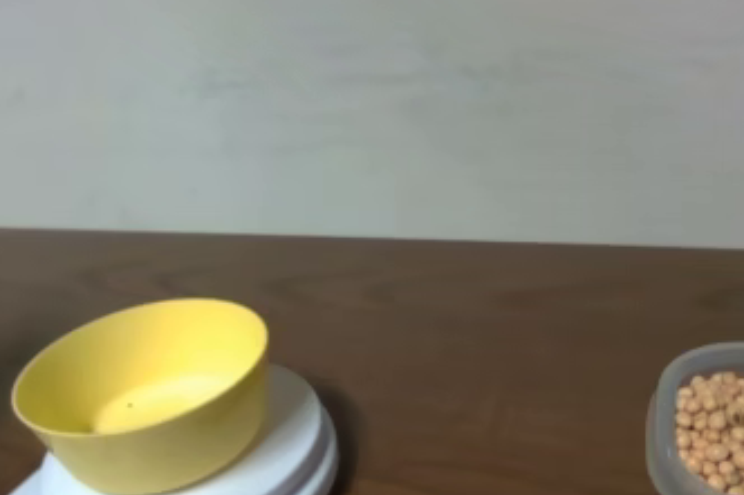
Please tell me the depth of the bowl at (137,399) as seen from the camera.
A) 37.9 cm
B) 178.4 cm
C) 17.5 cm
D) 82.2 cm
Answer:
A
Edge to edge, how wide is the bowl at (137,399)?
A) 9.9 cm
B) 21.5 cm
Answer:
A
